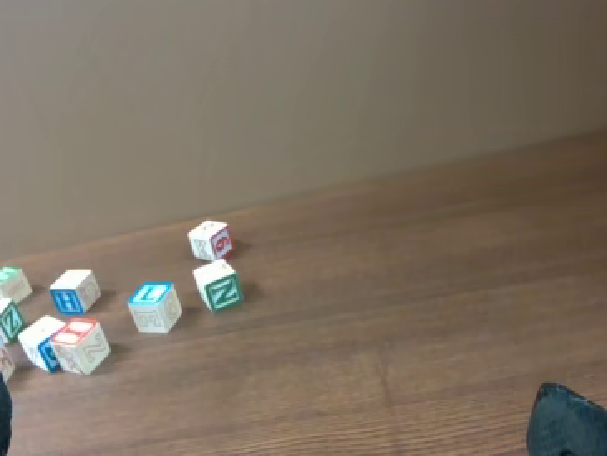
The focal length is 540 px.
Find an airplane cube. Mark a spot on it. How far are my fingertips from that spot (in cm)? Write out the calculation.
Where the fingertips would meet: at (269, 408), depth ≈ 9.5 cm
Airplane cube: at (73, 289), depth ≈ 48.8 cm
Ahead = object depth − fingertip depth = 48.8 − 9.5 = 39.3 cm
Right of the fingertips ≈ -17.8 cm
Down from the fingertips ≈ 3.6 cm
Distance = √(ahead² + right² + down²) = √(39.3² + (-17.8)² + 3.6²) = 43.3 cm
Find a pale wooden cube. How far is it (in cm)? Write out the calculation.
Location: (82, 345)
Edge pixels: (68, 322), (92, 370)
Apparent span = √((92 − 68)² + (370 − 322)²) = 54 px
Real span ≈ 4.4 cm
Depth = focal length × real span / apparent span = 540 × 4.4 / 54 = 44.0 cm
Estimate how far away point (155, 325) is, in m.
0.44
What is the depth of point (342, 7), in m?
0.56
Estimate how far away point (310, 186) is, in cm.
64.5
